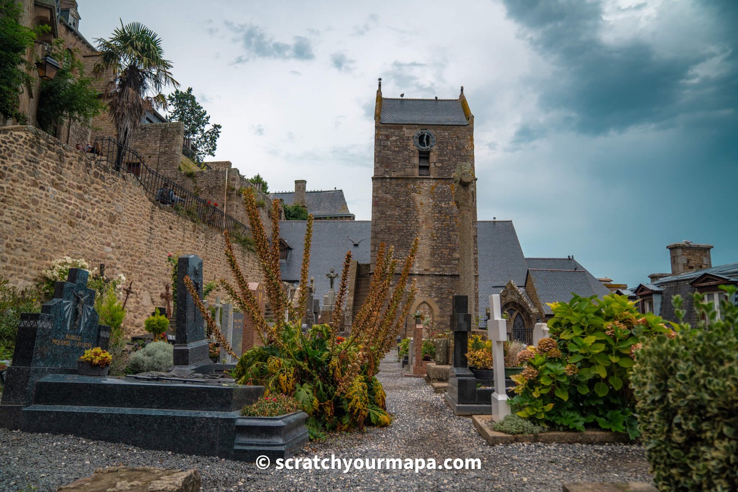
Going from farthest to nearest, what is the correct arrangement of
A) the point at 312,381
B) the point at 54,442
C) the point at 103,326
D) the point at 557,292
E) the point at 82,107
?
the point at 557,292
the point at 82,107
the point at 103,326
the point at 312,381
the point at 54,442

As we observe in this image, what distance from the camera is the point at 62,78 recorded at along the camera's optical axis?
1297 centimetres

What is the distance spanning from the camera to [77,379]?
4816mm

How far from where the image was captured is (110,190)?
39.1 ft

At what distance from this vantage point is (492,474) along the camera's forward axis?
3.86 metres

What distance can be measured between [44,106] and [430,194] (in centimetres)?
1437

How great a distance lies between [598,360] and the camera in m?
4.63

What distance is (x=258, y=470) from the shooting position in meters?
3.81

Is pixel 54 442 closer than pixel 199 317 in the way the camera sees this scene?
Yes

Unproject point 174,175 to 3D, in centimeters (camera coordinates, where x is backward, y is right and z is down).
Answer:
(-2380, -978, -353)

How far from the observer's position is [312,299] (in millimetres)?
15484

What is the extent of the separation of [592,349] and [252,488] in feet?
11.0

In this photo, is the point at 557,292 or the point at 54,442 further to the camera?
the point at 557,292

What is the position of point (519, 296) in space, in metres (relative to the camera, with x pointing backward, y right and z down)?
(-21.56, 6.85, 2.29)

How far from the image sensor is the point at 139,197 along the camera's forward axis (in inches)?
520

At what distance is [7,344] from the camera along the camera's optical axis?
7441 mm

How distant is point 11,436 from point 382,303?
3804 mm

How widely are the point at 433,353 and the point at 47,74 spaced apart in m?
11.1

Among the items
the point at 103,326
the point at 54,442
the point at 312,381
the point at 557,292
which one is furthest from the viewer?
the point at 557,292

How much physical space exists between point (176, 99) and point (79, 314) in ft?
134

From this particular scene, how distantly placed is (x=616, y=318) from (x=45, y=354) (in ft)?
19.9

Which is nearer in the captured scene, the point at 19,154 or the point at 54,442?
the point at 54,442

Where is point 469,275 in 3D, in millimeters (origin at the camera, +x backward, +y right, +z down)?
(-10602, 2249, 672)
